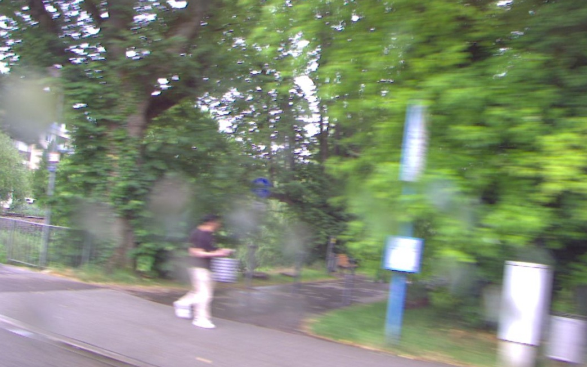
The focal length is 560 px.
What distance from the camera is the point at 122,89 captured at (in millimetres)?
13034

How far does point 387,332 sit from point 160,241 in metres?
6.33

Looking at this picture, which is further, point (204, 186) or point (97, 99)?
point (204, 186)

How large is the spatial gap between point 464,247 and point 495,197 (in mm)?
955

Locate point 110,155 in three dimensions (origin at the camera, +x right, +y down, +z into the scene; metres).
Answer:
(-4.10, -0.57, 12.77)

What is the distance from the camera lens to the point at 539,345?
7.67 m

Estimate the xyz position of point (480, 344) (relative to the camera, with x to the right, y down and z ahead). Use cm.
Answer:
(280, 231, 802)

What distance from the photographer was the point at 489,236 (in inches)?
294

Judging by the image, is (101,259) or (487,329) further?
(101,259)

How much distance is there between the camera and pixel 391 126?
8.89m

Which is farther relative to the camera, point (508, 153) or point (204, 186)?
point (204, 186)

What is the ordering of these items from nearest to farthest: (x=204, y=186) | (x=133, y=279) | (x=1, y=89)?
(x=133, y=279)
(x=204, y=186)
(x=1, y=89)

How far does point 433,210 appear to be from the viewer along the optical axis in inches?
302

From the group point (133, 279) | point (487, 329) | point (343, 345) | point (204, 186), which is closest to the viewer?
point (343, 345)

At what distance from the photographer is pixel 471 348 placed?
7.84 m

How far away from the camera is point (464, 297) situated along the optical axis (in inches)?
343

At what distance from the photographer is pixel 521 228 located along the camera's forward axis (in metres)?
7.47

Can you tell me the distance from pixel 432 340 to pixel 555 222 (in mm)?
2446

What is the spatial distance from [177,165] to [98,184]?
1.87 m

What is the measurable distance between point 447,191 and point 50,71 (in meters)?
9.38

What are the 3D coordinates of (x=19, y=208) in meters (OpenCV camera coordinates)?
(-30.38, 2.83, 62.92)

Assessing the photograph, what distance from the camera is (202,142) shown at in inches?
541

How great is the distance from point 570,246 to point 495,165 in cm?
212
